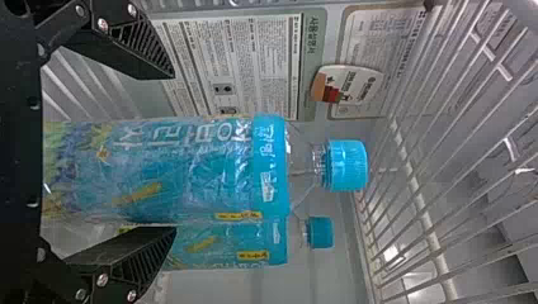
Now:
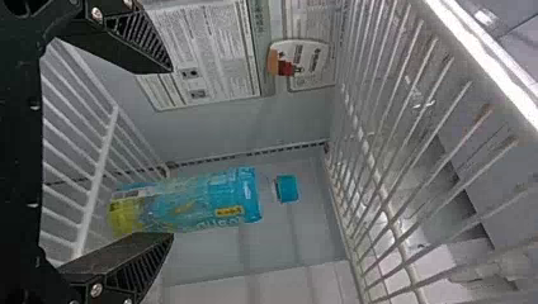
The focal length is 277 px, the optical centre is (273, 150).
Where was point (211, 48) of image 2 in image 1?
[251, 65]
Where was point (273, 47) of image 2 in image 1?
[322, 71]
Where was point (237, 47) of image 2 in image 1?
[281, 66]
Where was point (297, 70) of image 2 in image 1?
[343, 98]
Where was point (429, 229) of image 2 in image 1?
[466, 288]
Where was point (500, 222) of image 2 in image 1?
out of view
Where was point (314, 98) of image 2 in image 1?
[354, 127]
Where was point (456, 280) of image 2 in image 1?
out of view
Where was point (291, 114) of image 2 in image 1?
[325, 141]
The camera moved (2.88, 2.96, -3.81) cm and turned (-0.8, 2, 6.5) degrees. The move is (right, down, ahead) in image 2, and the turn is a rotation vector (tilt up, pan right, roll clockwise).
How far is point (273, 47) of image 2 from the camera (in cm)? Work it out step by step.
Match in image 1: (322, 71)
Lens distortion: small
Corrected for the turn = (322, 71) rotated by (0.8, -2, -6.5) degrees = (303, 63)
Disparity in x = 303 - 273 = 30 px
Pixels from centre = 303 - 273 = 30 px
Depth = (focal length × move right - pixels from centre × move ahead) / disparity = (277 × 2.88 - 30 × (-3.81)) / 30 = (797.76 - (-114.3)) / 30 = 912.06 / 30 = 30.4 cm
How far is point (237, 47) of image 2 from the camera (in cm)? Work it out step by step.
Match in image 1: (281, 66)
Lens distortion: small
Corrected for the turn = (281, 66) rotated by (0.8, -2, -6.5) degrees = (262, 62)
Disparity in x = 262 - 237 = 25 px
Pixels from centre = 262 - 273 = -11 px
Depth = (focal length × move right - pixels from centre × move ahead) / disparity = (277 × 2.88 - (-11) × (-3.81)) / 25 = (797.76 - 41.91) / 25 = 755.85 / 25 = 30.2 cm
